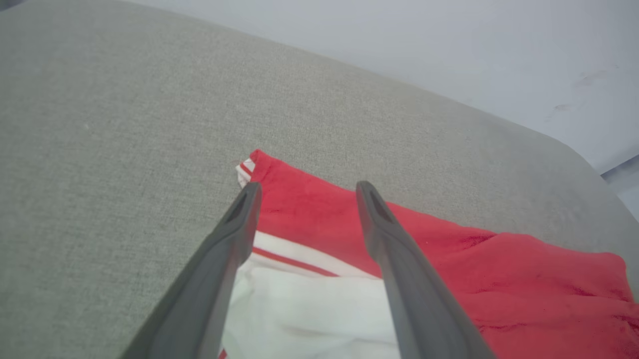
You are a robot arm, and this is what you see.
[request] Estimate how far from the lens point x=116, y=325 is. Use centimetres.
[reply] Roughly 12.9 cm.
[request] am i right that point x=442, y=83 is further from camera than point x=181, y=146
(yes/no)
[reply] Yes.
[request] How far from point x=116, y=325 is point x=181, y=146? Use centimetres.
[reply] Roughly 13.2 cm.
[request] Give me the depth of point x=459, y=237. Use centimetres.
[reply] Roughly 22.3 cm.
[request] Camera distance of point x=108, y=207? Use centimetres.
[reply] Roughly 16.2 cm.
